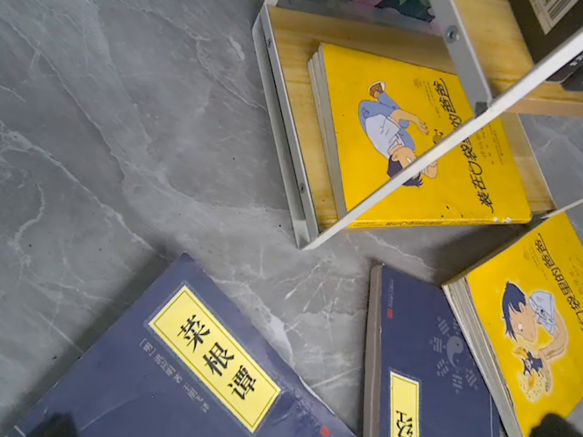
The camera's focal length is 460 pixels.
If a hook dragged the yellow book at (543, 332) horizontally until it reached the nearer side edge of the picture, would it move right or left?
right
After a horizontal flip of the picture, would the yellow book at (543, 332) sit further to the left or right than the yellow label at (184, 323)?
left
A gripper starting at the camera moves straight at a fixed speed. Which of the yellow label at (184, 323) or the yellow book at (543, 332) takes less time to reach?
the yellow label
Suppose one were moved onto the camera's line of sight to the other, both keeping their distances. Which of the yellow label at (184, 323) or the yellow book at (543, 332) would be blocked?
the yellow book
